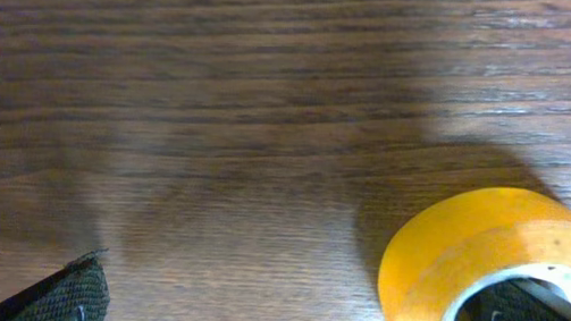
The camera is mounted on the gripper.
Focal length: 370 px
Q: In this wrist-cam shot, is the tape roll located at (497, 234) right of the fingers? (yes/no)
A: Yes.
